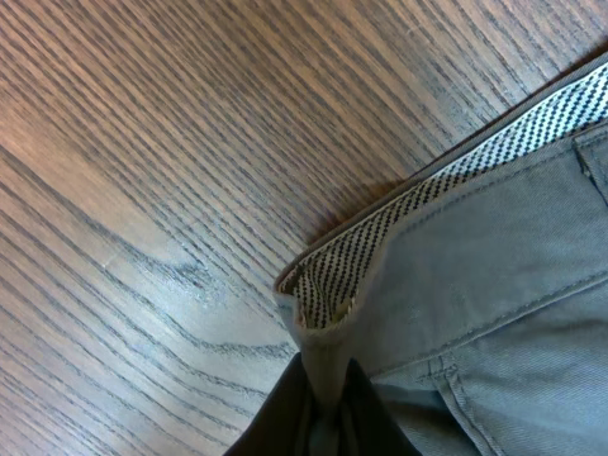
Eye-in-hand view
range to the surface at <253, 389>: 140 millimeters
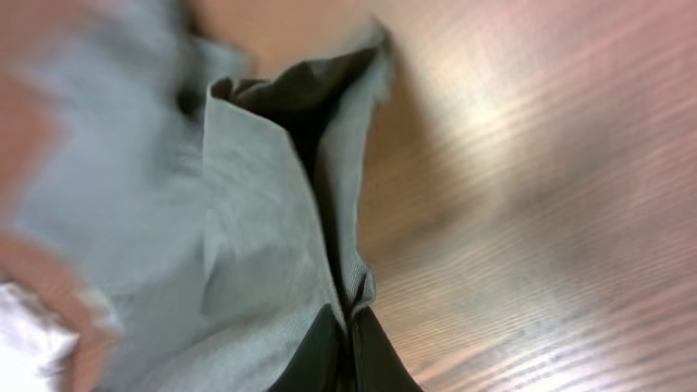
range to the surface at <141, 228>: 412 millimeters
